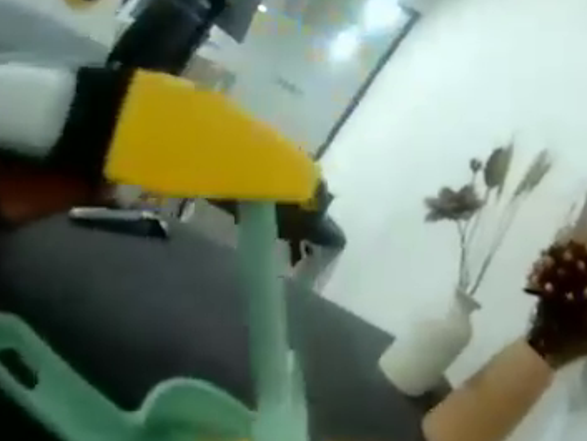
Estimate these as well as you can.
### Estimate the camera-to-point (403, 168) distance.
approx. 1110 millimetres

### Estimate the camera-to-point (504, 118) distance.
approx. 717 millimetres

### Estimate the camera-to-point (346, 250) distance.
approx. 1171 millimetres

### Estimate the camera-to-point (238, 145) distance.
approx. 75 millimetres

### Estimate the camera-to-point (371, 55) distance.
approx. 2190 millimetres

